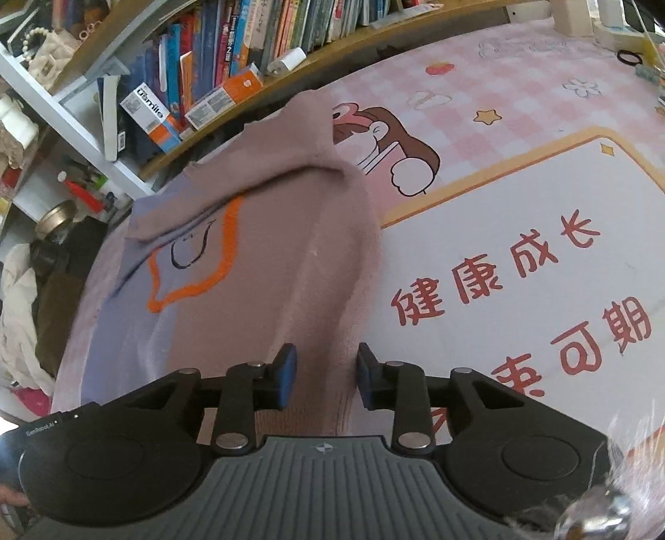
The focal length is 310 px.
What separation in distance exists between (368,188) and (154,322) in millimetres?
240

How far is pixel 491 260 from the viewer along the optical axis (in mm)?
161

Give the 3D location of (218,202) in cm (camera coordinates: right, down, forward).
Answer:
(-11.2, -8.0, 31.5)

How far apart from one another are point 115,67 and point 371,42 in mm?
633

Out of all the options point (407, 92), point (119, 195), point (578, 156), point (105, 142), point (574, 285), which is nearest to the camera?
point (574, 285)

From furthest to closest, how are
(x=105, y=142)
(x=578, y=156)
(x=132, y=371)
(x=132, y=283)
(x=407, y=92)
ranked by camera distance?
1. (x=105, y=142)
2. (x=132, y=283)
3. (x=407, y=92)
4. (x=132, y=371)
5. (x=578, y=156)

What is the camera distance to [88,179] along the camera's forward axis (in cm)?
67.2

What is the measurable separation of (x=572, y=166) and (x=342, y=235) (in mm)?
178

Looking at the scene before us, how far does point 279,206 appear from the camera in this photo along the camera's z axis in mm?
269

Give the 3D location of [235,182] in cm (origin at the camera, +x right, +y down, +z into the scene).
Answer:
(-9.4, -10.1, 31.3)

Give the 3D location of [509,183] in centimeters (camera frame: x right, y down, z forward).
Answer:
(12.7, -6.4, 17.8)

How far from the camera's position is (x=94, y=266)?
550mm

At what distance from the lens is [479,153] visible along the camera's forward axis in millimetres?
204

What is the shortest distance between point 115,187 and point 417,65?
0.655 metres

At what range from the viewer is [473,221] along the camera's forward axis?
17.9 cm

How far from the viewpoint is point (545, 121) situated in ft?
0.610

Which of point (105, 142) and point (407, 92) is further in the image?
point (105, 142)

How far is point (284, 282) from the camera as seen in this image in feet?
0.717

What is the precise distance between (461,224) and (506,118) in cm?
12.8

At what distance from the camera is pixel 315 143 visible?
0.279 metres

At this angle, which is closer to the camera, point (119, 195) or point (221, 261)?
point (221, 261)

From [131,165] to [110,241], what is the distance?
0.568 feet
